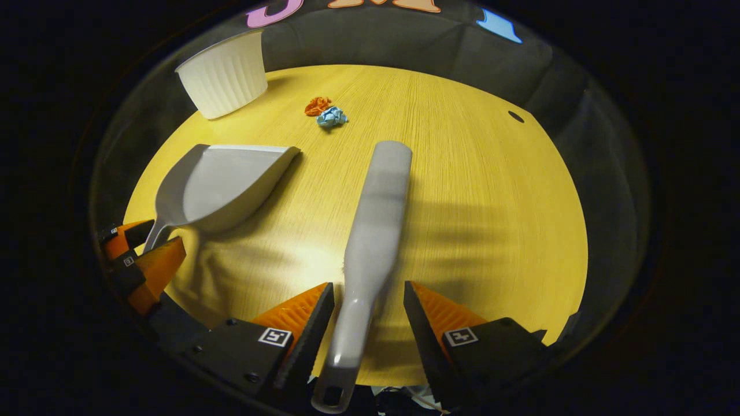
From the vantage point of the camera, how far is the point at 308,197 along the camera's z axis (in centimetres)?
19.1

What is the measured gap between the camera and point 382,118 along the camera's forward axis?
23.1 centimetres

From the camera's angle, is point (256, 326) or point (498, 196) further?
point (498, 196)

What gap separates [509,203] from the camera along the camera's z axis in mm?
194

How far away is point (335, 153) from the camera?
0.686ft

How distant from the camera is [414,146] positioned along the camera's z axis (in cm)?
21.6

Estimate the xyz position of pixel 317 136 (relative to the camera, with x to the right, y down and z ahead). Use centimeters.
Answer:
(-6.2, -13.3, 21.9)

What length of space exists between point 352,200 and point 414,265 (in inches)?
3.71

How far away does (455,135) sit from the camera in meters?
0.230

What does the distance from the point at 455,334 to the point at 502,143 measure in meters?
0.337

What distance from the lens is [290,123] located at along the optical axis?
229mm

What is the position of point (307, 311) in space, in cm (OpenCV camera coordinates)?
(-3.4, 5.8, 10.0)

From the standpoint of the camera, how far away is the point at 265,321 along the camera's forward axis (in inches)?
3.27

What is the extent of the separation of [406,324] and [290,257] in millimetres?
130

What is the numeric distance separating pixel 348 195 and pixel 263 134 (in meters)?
0.181

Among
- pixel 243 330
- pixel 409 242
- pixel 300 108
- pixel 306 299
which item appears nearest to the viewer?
pixel 243 330

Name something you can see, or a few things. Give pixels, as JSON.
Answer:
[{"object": "small grey broom", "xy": [376, 231]}, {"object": "dustpan", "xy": [222, 184]}]

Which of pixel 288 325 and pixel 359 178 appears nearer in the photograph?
pixel 288 325
